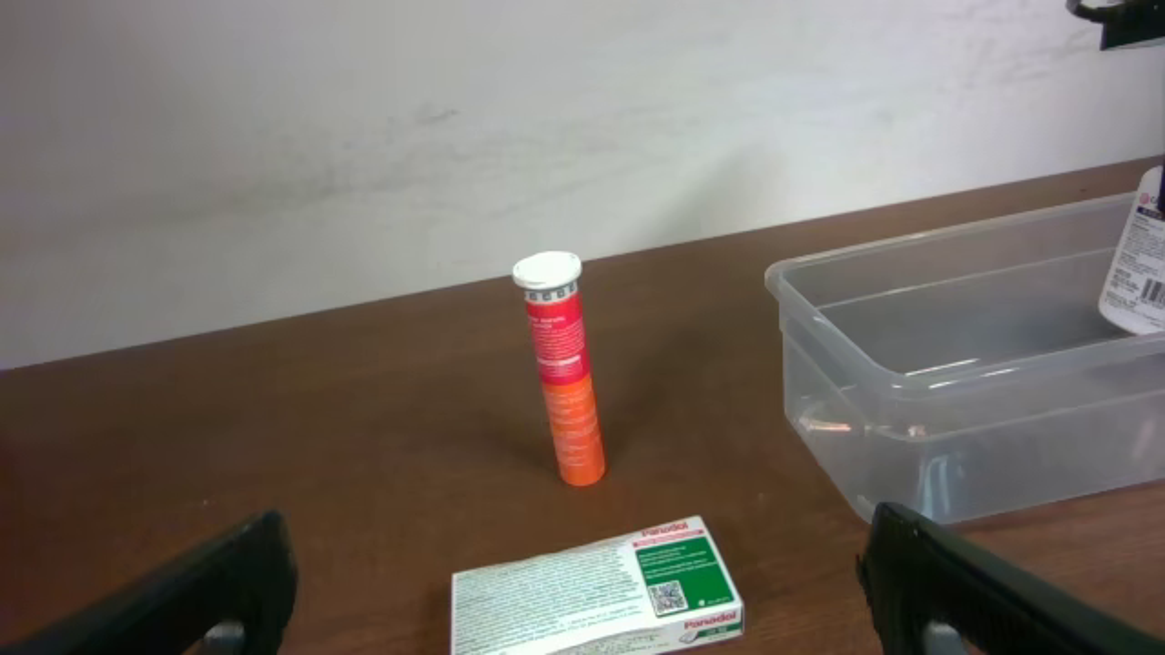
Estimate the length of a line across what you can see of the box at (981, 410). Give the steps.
Actual size ≈ 15.9 cm
Edges: (945, 230), (1002, 510)
Apparent size = √((1002 − 945)² + (510 − 230)²) = 286 px
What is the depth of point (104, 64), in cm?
50.5
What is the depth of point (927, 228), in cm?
59.3
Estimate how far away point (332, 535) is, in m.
0.343
